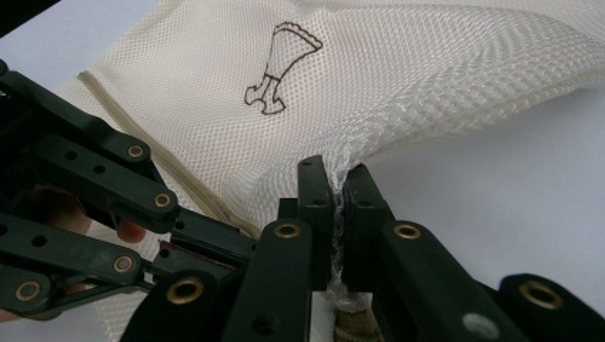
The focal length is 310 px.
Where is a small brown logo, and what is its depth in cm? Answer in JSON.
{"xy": [281, 64], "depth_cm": 25.3}
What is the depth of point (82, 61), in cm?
33.1
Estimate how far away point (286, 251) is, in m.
0.067
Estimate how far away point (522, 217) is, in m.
0.174
